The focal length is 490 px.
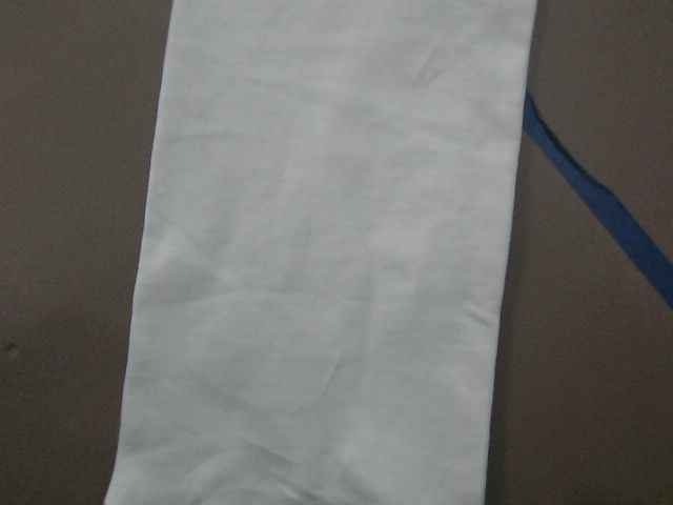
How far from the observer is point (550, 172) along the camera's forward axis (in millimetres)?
169

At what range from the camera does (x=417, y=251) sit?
0.541ft

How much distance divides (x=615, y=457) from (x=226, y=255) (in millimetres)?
144

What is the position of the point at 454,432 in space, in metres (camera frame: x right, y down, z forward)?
(0.038, 0.057, 0.157)

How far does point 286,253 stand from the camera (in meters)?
0.17

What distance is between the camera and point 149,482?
0.528ft

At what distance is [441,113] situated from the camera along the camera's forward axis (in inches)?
6.73

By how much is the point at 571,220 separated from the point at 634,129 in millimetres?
40

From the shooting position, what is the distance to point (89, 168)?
175 mm

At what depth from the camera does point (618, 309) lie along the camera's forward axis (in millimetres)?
163

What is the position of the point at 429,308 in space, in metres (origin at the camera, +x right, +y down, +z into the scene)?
(0.031, 0.018, 0.162)

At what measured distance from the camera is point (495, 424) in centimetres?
16.0

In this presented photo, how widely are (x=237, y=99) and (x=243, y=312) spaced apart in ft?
0.25

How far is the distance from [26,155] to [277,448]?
0.450ft

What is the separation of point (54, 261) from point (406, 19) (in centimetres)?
15.1

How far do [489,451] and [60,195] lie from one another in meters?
0.17

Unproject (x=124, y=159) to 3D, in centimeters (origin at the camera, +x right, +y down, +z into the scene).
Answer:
(-7.6, -3.4, 17.5)

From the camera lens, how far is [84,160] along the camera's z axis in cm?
17.5
